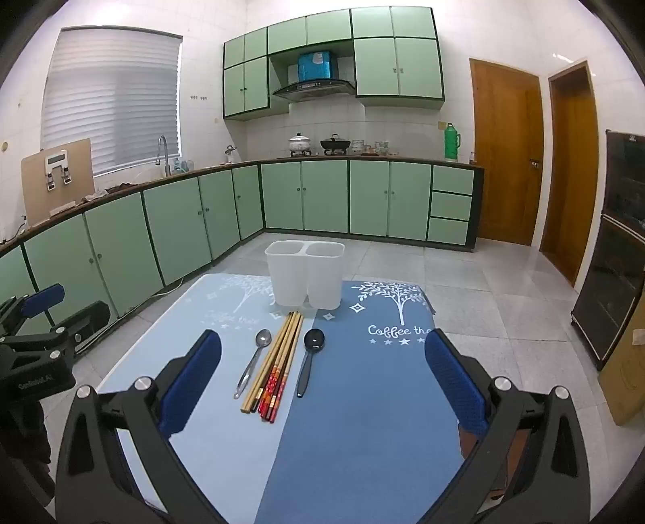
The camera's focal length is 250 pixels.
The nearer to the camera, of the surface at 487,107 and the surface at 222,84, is the surface at 487,107.
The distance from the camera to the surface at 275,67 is 2.0 meters.
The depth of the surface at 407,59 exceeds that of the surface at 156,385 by 1.5 meters.
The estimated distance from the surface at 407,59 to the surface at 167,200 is 2.2 meters.
